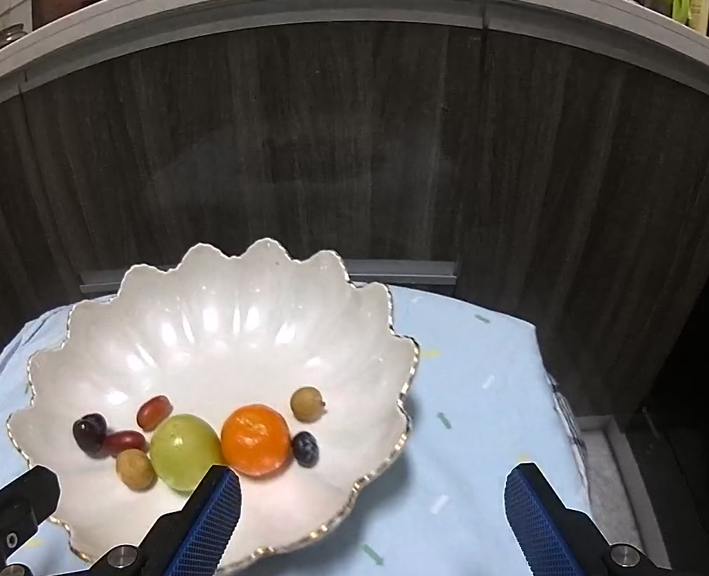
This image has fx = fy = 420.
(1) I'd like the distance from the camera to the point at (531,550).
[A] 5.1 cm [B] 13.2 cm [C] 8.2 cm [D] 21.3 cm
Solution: C
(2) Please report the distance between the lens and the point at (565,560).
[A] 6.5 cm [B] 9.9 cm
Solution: A
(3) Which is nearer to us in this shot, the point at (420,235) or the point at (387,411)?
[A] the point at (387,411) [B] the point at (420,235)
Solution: A
